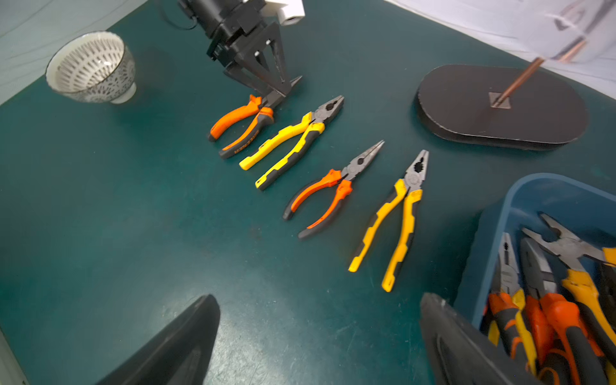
(1) Does the end effector need a leftward or rightward shift to align with the orange pliers near (260, 106)? Reply in plain English.
Solution: Measured against the claw, the orange pliers near (260, 106) lie left.
(2) Does the end effector need a leftward or rightward shift to align with the blunt yellow pliers near (407, 187)? Reply in plain English.
Solution: Measured against the claw, the blunt yellow pliers near (407, 187) lie right.
(3) vertical offset of the orange pliers near (260, 106) from the tool axis in the gripper's frame? Reply in plain English.
Solution: The end-effector-frame vertical offset from the gripper line to the orange pliers near (260, 106) comes out to 44 mm up.
